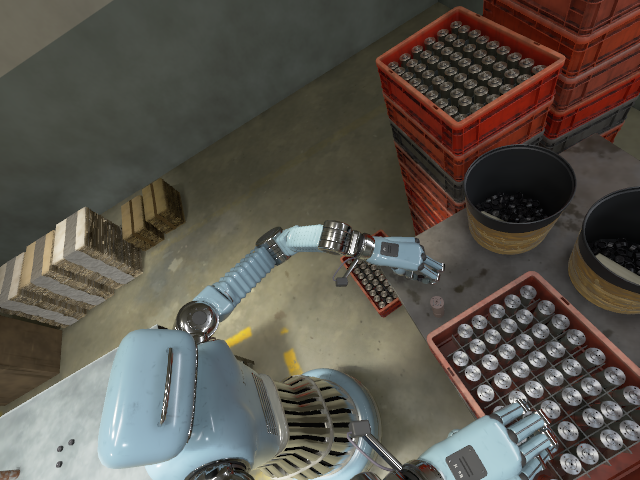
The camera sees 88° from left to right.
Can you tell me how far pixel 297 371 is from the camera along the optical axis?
1.80 metres

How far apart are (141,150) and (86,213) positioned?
786mm

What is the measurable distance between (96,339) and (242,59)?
2.40m

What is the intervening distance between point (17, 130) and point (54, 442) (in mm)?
2298

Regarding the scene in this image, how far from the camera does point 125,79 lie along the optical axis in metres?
2.43

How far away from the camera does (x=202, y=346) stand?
0.71 meters

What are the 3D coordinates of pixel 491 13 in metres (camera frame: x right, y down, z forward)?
(0.527, -0.696, 1.019)

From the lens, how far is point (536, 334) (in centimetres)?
72.3

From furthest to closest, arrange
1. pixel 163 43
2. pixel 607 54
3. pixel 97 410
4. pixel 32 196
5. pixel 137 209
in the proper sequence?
pixel 32 196, pixel 137 209, pixel 163 43, pixel 97 410, pixel 607 54

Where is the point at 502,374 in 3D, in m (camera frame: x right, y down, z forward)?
(0.391, 0.288, 0.710)

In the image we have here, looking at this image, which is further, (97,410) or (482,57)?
(97,410)

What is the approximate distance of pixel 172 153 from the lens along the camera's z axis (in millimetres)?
2995

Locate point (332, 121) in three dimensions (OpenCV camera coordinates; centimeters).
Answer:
(10.0, -94.8, 265.2)

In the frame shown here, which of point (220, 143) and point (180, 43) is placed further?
point (220, 143)

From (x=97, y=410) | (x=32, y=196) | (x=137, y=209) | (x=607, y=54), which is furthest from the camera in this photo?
(x=32, y=196)

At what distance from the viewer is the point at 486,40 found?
3.007 ft

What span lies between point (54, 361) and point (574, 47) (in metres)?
3.29

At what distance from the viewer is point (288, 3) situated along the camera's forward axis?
2474 millimetres

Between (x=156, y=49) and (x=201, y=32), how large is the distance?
0.34 m

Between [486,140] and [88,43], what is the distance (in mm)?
2595

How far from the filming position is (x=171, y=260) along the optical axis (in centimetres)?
254.1

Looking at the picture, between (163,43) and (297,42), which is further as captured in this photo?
(297,42)

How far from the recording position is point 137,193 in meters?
3.12
